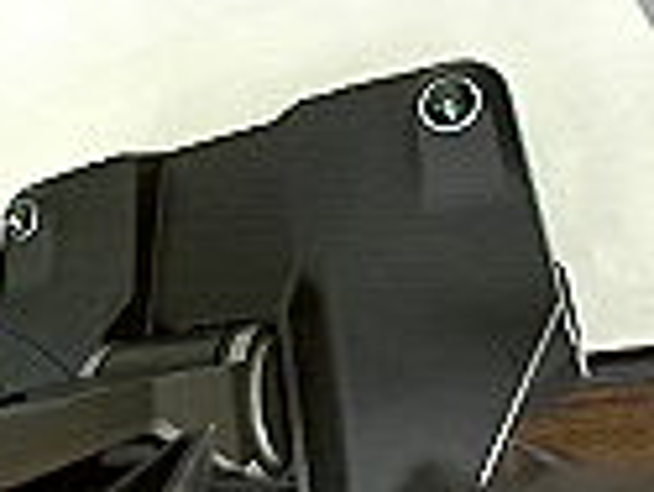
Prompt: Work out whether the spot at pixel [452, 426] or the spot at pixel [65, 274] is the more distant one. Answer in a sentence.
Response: The spot at pixel [65, 274] is the farther one.

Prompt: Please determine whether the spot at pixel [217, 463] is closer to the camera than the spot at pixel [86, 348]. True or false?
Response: true

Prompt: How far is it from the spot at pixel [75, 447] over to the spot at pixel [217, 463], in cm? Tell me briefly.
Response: Looks like 12.0 cm.

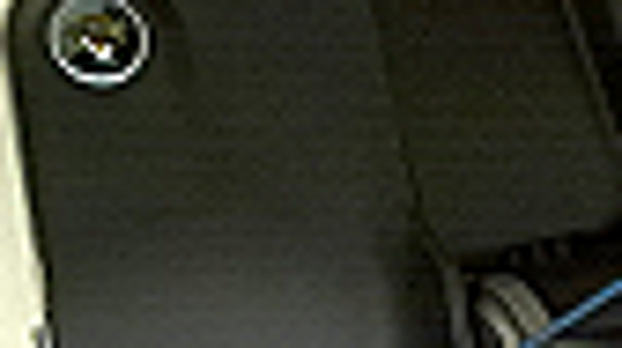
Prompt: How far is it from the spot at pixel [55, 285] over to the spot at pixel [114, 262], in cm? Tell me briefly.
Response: Looks like 3.2 cm.

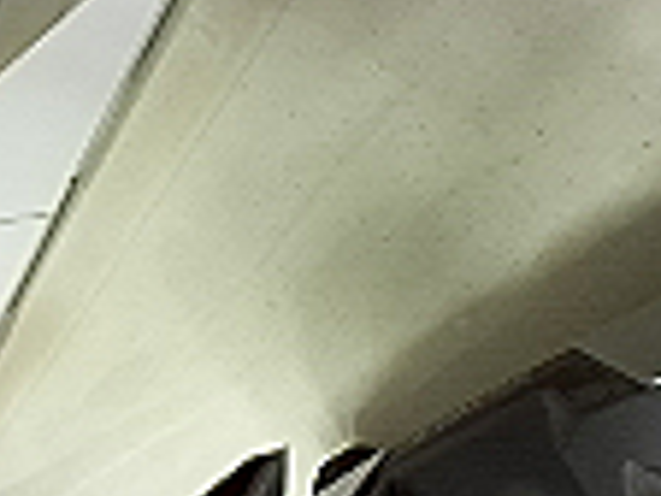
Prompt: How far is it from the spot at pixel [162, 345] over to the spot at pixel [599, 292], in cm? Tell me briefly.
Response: Looks like 74.7 cm.

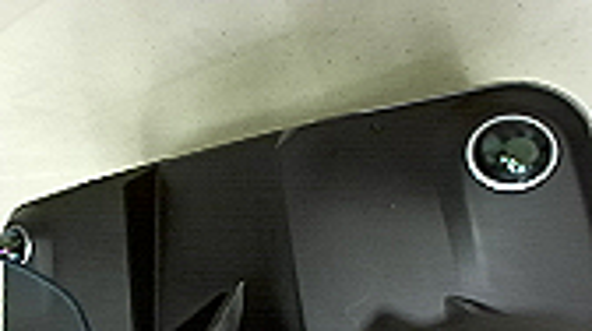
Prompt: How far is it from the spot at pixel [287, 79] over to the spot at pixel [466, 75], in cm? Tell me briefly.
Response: Looks like 28.7 cm.

